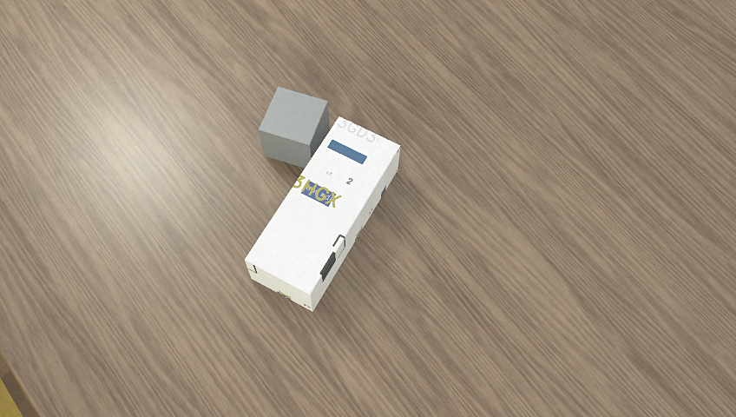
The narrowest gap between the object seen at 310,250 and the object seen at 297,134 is 7 mm.
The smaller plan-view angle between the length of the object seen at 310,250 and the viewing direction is 26°.
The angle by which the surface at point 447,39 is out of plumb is 90°.
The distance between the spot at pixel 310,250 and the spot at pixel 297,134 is 107 mm.
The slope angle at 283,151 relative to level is 90°.
